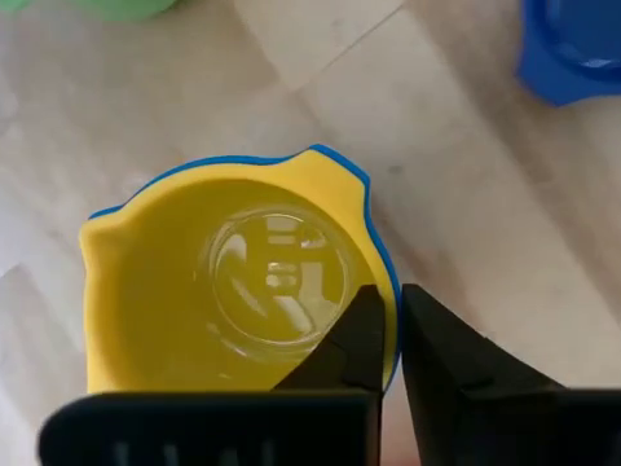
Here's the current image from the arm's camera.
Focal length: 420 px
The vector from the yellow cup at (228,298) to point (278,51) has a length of 8.5 cm.
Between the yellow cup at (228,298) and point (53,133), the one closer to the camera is the yellow cup at (228,298).
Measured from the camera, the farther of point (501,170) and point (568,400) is point (501,170).
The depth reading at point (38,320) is 19.1 cm.
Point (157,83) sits 16.1 cm from the camera.
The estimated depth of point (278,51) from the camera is 14.6 cm.
